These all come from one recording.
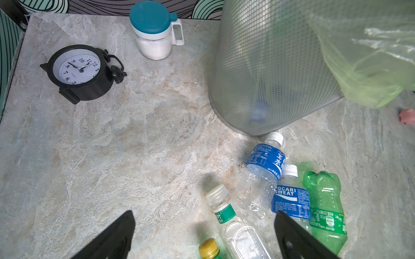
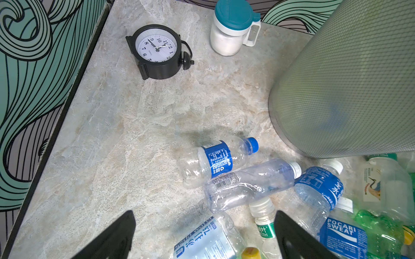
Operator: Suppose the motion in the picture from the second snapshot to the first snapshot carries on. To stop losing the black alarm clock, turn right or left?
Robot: left
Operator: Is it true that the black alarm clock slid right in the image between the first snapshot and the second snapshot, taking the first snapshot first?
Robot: yes
